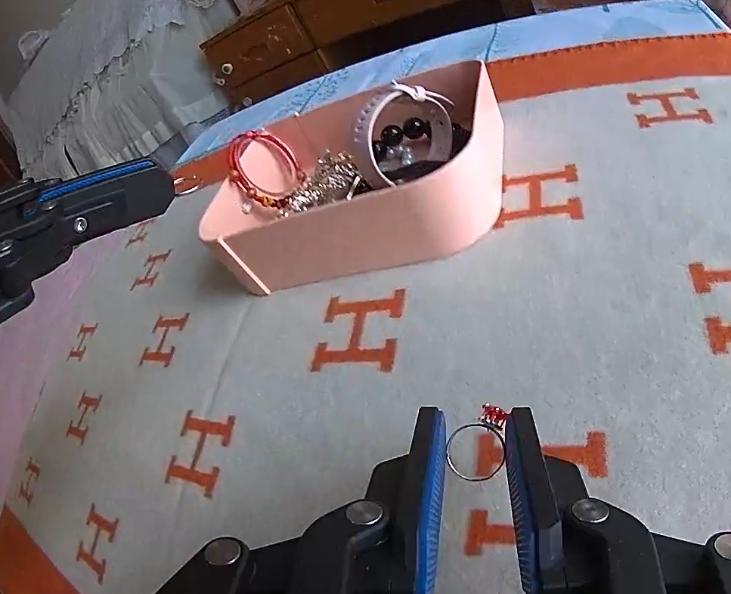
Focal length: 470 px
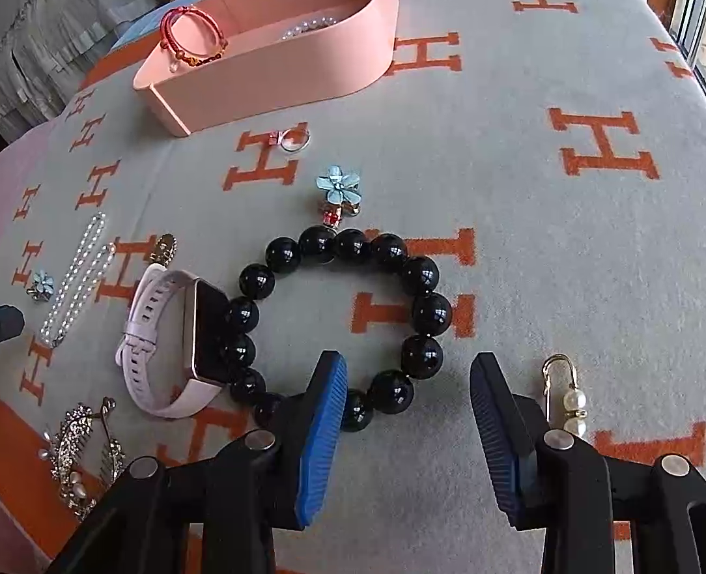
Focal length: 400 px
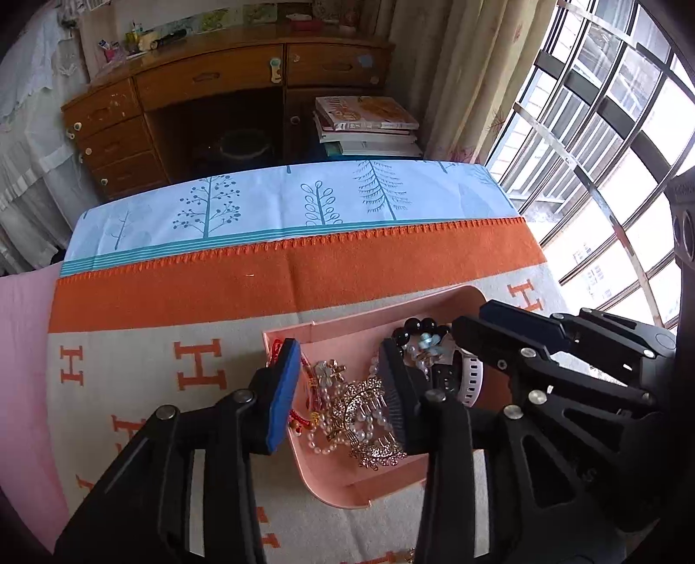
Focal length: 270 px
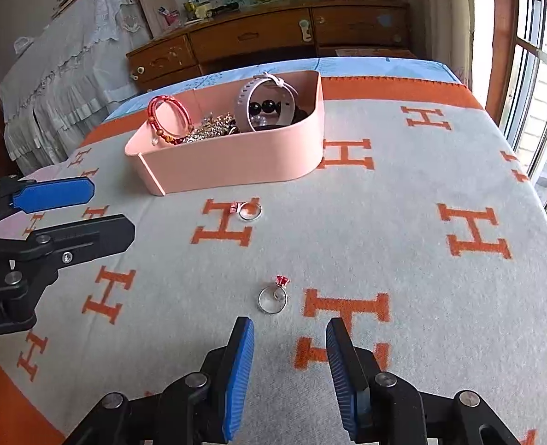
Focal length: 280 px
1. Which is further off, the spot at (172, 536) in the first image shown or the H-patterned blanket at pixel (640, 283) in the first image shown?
Comparing how far the spot at (172, 536) in the first image shown and the H-patterned blanket at pixel (640, 283) in the first image shown are from the camera, the farther is the spot at (172, 536) in the first image shown.
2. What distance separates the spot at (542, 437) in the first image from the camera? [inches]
Measured from the camera, the spot at (542, 437) in the first image is 5.8 inches away.
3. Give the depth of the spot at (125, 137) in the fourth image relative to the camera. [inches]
The depth of the spot at (125, 137) in the fourth image is 15.2 inches.
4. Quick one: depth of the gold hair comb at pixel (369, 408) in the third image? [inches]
The gold hair comb at pixel (369, 408) in the third image is at a depth of 7.3 inches.
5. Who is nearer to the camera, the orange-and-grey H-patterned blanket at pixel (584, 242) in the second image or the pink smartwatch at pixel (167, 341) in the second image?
Of the orange-and-grey H-patterned blanket at pixel (584, 242) in the second image and the pink smartwatch at pixel (167, 341) in the second image, the shallower in depth is the orange-and-grey H-patterned blanket.
